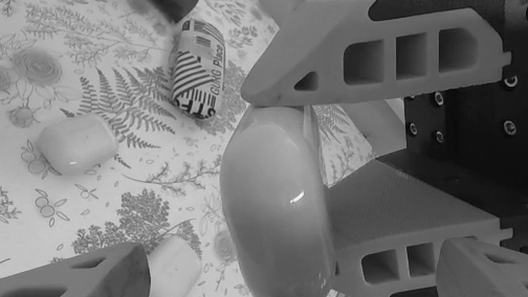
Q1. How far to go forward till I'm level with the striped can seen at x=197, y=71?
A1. 37.3 cm

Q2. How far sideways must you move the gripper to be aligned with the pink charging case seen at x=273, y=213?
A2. left: 0.4 cm

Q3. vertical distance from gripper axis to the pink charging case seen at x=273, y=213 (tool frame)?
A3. up: 2.0 cm

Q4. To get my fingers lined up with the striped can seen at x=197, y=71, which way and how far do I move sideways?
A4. left: 10.6 cm

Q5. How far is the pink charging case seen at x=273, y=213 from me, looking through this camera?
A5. 7.8 cm

